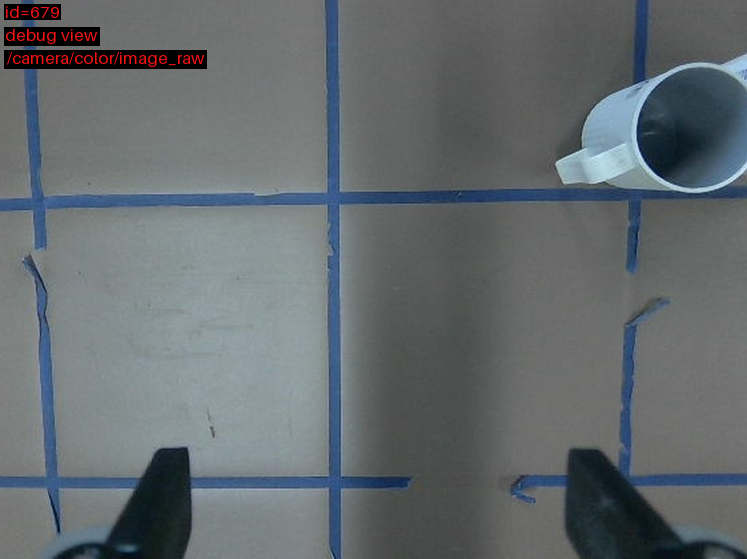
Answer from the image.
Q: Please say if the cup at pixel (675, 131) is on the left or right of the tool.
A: right
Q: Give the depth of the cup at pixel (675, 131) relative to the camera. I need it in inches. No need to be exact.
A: 19 in
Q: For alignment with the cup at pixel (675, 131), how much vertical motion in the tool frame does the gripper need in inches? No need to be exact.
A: 4 in up
